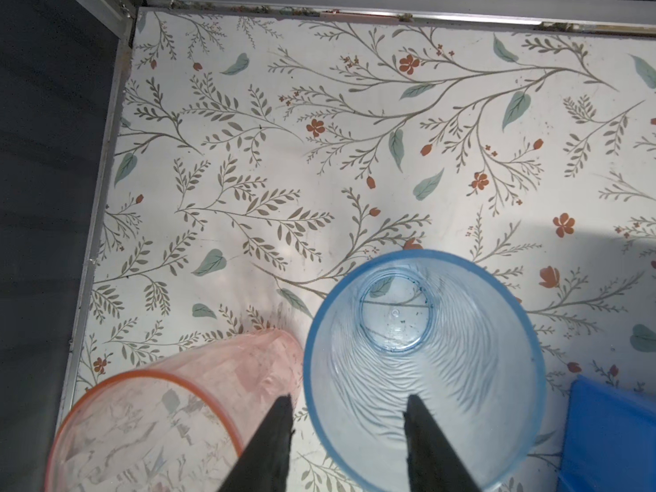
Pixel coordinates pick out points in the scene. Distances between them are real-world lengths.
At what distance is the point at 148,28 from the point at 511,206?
357mm

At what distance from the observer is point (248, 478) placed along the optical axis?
6.5cm

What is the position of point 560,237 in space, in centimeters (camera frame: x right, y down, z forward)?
(18.1, -0.6, 22.2)

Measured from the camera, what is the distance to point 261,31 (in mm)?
271

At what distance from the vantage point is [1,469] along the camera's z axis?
0.959 ft

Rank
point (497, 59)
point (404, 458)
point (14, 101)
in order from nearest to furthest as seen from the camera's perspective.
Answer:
point (404, 458) → point (497, 59) → point (14, 101)

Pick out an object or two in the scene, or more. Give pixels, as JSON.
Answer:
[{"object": "pink tumbler", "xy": [139, 436]}, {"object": "blue tumbler", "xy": [450, 367]}]

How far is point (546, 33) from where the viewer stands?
0.231 m

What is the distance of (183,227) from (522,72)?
31.1 centimetres

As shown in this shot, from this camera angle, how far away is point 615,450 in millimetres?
158

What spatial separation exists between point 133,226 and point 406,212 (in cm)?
24.3

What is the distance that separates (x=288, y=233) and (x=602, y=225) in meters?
0.247

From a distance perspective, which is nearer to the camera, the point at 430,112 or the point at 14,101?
the point at 430,112

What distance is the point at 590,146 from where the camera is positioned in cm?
22.1

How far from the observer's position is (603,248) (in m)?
0.216

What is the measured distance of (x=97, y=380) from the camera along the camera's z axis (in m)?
0.280

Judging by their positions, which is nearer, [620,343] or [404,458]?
[404,458]

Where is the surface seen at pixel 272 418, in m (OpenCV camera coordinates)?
(-0.015, 0.044, 0.084)
